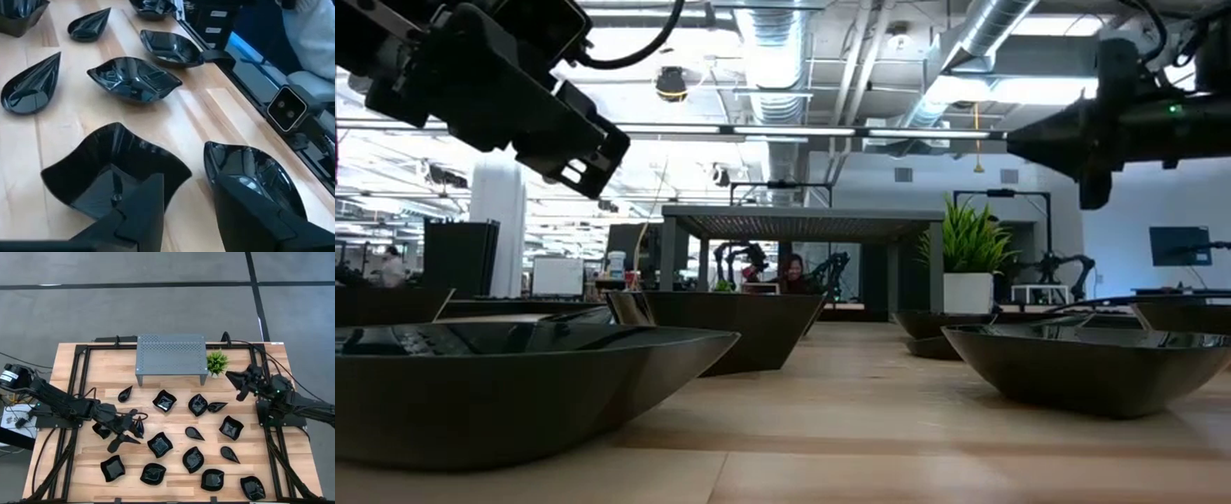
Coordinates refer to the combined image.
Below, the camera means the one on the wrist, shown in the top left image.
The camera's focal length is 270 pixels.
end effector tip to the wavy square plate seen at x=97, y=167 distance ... 14.0 centimetres
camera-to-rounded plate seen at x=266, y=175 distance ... 25.3 centimetres
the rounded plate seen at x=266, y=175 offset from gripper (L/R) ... right by 8.3 centimetres
